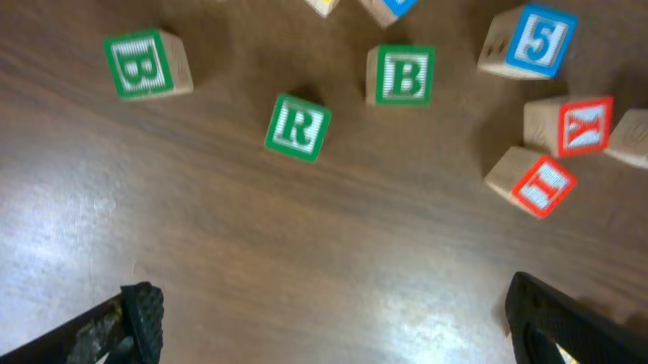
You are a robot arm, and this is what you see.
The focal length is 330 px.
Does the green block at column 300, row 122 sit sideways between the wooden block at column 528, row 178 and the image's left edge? yes
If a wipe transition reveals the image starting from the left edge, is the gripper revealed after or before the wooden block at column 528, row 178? before
